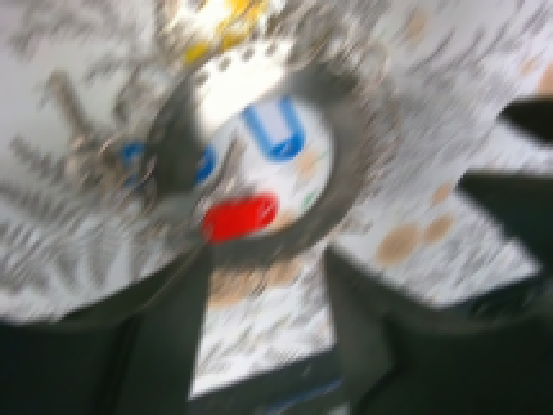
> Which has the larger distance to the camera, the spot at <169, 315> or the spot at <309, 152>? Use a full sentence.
Seen from the camera, of the spot at <169, 315> and the spot at <309, 152> the further one is the spot at <309, 152>.
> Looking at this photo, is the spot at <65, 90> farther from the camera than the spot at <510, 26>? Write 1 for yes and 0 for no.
0
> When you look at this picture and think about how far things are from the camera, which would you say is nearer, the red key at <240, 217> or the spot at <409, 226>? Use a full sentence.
The nearer to the camera, of the red key at <240, 217> and the spot at <409, 226>, is the red key at <240, 217>.
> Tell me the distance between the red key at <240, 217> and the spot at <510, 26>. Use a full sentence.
The distance from the red key at <240, 217> to the spot at <510, 26> is 20.4 centimetres.
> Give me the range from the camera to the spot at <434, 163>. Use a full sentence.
The distance from the camera to the spot at <434, 163> is 24.5 centimetres.
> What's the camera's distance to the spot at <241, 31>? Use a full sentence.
The depth of the spot at <241, 31> is 15.1 centimetres.
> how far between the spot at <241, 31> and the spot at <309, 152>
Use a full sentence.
The straight-line distance between the spot at <241, 31> and the spot at <309, 152> is 7.6 centimetres.
